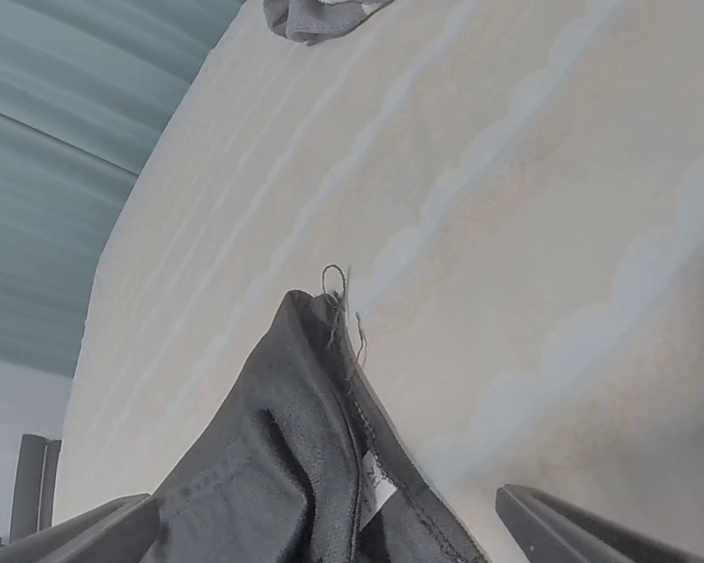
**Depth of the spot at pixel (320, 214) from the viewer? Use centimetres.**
20.4 cm

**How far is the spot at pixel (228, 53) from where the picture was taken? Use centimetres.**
70.0 cm

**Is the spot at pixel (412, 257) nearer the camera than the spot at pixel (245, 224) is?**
yes

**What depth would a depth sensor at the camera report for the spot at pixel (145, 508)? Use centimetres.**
7.3 cm

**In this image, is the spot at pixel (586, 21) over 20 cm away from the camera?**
no

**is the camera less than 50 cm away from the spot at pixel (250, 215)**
yes

